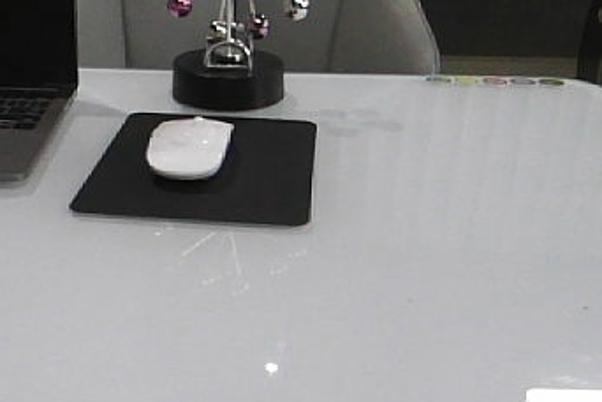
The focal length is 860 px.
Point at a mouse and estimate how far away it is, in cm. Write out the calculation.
Position in the image: (187, 147)
Opposite edges: (146, 148), (226, 148)
Span in pixels = 226 - 146 = 80 px
Real span ≈ 5.8 cm
Depth = focal length × real span / span in pixels = 860 × 5.8 / 80 = 62.4 cm
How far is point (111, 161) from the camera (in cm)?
66.7
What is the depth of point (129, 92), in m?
0.826
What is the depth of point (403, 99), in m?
0.819
